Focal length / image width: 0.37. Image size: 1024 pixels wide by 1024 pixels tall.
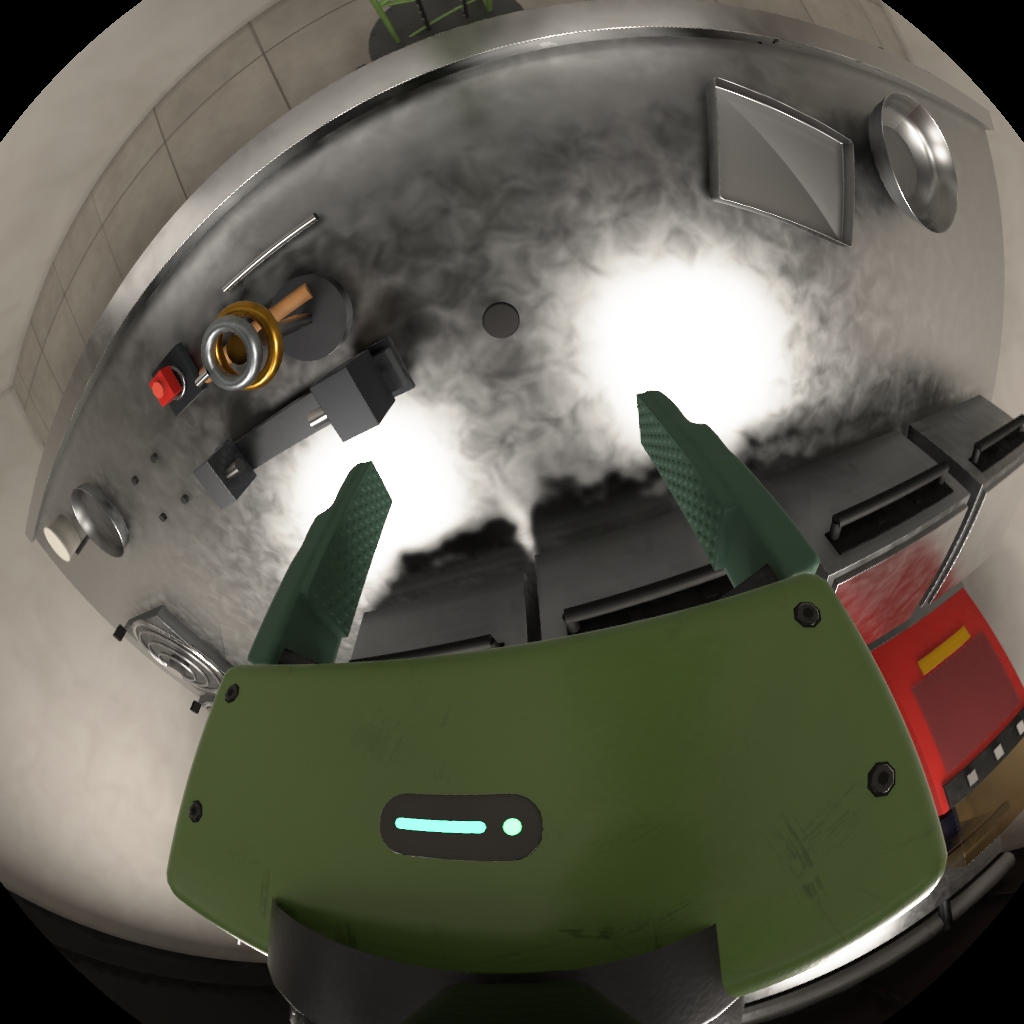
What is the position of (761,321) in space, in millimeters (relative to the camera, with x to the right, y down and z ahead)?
(456, -348, 530)

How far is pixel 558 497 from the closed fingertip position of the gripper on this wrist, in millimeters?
630

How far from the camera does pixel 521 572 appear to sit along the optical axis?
0.892 metres

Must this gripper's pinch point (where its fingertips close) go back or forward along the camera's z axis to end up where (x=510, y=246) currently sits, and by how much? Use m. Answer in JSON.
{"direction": "forward", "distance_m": 0.334}

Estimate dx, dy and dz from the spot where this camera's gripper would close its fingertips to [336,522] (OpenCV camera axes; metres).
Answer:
(-0.054, 0.027, -0.030)

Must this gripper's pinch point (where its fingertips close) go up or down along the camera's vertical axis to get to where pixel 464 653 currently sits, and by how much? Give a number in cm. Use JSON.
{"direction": "down", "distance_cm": 4.4}

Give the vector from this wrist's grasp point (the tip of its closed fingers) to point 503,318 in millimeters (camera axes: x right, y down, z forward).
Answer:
(-10, -261, 367)

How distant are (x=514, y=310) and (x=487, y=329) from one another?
0.162 feet

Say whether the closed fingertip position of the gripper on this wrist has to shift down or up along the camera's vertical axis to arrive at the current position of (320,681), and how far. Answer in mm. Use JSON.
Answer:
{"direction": "down", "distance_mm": 51}

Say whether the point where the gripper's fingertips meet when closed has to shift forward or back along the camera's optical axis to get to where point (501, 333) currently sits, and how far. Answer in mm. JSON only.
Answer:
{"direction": "forward", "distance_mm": 381}

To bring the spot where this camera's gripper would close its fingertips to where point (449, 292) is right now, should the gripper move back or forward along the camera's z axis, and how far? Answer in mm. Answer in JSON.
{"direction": "forward", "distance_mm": 377}

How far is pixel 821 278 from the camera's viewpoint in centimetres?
45.7

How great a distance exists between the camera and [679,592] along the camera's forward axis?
0.632 metres

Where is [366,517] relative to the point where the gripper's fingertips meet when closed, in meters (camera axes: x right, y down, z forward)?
(-0.050, 0.026, -0.013)

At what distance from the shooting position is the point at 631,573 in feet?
2.347

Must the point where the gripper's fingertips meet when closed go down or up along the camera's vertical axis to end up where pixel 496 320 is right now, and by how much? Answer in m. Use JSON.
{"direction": "up", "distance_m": 0.258}

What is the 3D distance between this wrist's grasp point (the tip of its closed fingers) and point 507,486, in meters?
0.604

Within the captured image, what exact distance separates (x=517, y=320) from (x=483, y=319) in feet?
0.165

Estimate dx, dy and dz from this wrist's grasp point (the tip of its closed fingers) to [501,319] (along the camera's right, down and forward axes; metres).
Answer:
(-0.013, -0.260, 0.368)

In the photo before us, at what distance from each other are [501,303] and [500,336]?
5.1cm
